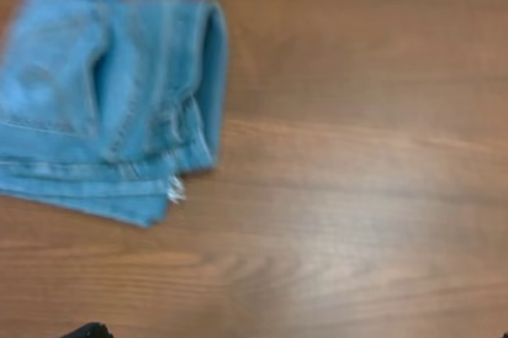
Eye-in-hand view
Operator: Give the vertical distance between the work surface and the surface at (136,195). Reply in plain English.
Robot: Relative to the work surface, the height of the surface at (136,195) is 2.5 centimeters.
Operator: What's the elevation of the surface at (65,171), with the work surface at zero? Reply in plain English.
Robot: The surface at (65,171) is 3.7 centimeters above the work surface.
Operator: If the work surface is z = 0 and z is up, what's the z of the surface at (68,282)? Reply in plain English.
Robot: Measured up from the work surface, the surface at (68,282) is at 0.0 centimeters.
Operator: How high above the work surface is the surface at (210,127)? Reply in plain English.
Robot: Relative to the work surface, the height of the surface at (210,127) is 2.7 centimeters.
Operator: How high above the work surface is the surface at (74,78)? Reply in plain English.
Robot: The surface at (74,78) is 4.9 centimeters above the work surface.
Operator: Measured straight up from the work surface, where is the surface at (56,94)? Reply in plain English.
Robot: Measured up from the work surface, the surface at (56,94) is at 3.7 centimeters.
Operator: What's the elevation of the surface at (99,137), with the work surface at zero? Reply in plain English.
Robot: The surface at (99,137) is 4.5 centimeters above the work surface.
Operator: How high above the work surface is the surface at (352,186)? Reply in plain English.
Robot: The surface at (352,186) is 0.0 centimeters above the work surface.
